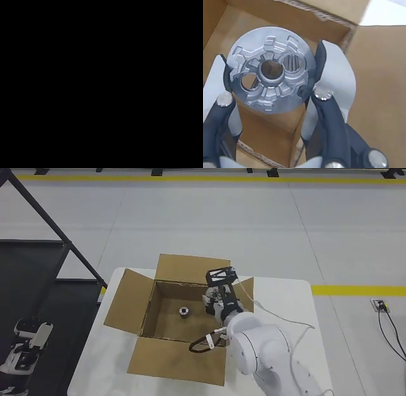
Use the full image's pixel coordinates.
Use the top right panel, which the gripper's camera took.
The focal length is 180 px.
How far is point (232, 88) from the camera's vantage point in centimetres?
10.6

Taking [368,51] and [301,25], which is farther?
[301,25]

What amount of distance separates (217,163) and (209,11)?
1.281 feet

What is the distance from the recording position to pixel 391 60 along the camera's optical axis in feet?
0.69

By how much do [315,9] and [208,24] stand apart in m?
0.27

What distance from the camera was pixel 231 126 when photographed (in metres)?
0.09

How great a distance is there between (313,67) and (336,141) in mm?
49

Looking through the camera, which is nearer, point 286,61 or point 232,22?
point 286,61

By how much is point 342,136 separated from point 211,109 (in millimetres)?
60

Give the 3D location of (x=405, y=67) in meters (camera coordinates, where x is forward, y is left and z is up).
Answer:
(0.196, -0.104, 0.016)

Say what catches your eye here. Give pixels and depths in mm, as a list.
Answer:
- round machined metal disc (254,44): 104 mm

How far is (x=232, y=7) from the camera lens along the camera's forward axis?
0.40 meters

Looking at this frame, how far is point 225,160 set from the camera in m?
0.07

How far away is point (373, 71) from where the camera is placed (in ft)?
0.73

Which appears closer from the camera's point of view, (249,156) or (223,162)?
(223,162)

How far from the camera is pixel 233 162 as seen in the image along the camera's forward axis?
0.07m

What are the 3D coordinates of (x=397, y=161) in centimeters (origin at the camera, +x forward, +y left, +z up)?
(18.0, -8.1, -6.7)

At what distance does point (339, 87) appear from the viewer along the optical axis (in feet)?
0.30
